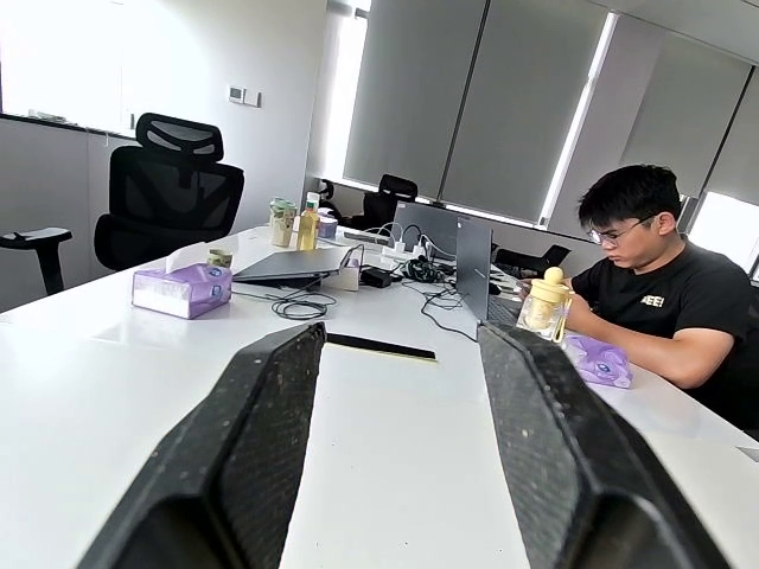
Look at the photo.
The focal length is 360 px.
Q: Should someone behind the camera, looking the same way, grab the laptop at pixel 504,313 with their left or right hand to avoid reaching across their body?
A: right
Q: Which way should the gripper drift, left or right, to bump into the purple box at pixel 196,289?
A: left
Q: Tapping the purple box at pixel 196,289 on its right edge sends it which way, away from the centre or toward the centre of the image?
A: away from the centre
